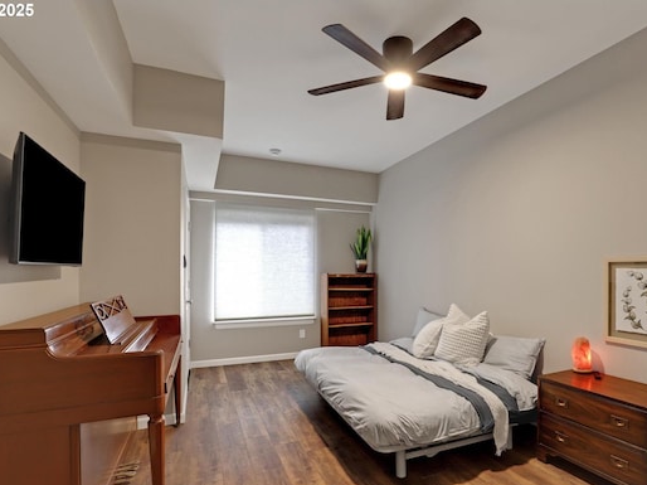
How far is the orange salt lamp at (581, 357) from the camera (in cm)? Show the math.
Edges: (580, 336), (583, 372)
True span ~ 24.4 cm
Span in the image = sqrt((583 - 580)**2 + (372 - 336)**2) = 36 px
Focal length ~ 380 px
Distance = focal length * true span / span in the image = 380 * 24.4 / 36 = 257.6 cm
